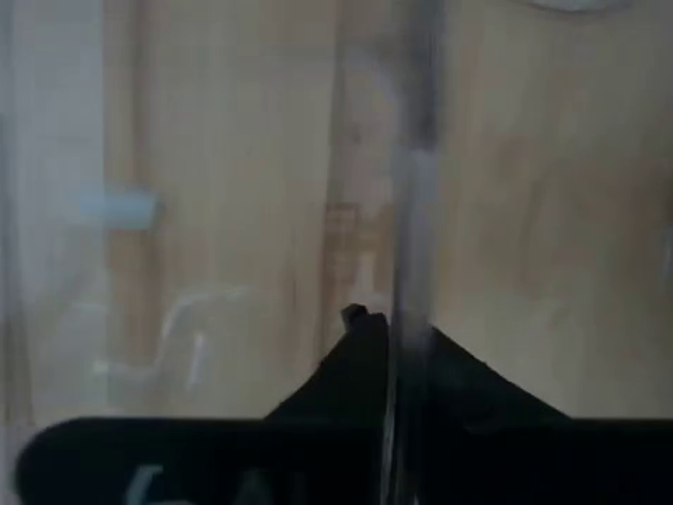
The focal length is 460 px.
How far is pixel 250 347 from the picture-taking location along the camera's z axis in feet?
0.579

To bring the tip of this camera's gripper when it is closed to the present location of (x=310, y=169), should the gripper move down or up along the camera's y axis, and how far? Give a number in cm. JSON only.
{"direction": "up", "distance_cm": 4.9}

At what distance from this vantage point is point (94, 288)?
0.629 feet

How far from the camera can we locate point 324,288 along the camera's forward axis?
16.4 centimetres

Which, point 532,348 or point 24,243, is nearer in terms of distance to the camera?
point 532,348

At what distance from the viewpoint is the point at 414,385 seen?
82 mm

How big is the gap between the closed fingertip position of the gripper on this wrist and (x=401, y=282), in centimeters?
4.9

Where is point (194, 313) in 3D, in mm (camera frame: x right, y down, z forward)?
(-56, 24, 181)

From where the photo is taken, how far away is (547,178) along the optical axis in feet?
0.456

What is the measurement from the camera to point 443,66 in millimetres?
141

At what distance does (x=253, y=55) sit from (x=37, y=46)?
0.092m

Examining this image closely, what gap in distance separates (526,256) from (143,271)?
5.67 inches

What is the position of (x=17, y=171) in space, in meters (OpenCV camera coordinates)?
(-0.133, -0.034, 0.193)

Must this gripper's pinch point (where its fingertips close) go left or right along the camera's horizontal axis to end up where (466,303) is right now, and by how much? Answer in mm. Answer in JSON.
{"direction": "right", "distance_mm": 30}

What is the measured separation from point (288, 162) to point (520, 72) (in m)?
0.080

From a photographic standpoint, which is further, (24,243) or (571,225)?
(24,243)

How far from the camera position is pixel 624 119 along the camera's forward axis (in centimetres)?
13.1

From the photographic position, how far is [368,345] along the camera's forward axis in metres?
0.083

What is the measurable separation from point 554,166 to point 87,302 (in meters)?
0.187

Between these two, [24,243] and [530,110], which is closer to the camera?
[530,110]

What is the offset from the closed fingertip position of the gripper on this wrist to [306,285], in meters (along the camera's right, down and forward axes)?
(-0.025, -0.008, 0.057)

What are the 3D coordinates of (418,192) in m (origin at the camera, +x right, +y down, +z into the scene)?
(0.027, -0.020, 0.150)

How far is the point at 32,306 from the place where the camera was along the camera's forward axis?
0.202 m

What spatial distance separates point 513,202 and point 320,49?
0.080m

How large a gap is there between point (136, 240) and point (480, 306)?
0.437 feet
